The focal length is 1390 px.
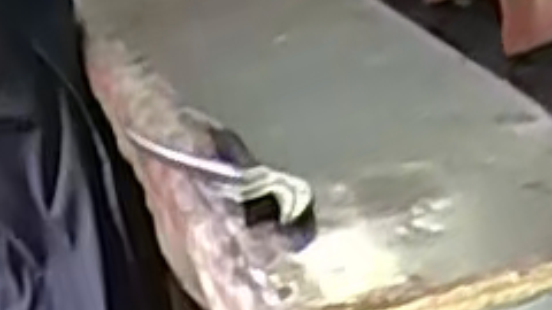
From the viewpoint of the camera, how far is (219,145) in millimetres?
866

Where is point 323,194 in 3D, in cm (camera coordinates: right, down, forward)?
(2.6, 2.2, 77.1)

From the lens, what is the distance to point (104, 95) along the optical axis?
1051 millimetres

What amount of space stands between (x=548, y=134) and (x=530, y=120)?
24 millimetres

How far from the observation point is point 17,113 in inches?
44.62

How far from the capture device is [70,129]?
3.574 ft

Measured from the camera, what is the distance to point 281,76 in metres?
1.011

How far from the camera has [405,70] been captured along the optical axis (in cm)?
97.6

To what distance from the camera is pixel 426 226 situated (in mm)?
708

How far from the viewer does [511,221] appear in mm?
720

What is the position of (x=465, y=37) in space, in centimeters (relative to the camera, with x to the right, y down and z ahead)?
(15.0, -9.3, 109.3)

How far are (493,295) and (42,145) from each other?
0.604 m

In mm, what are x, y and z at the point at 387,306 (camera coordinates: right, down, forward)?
(53, 72, 654)

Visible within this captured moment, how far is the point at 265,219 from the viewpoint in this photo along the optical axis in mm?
742
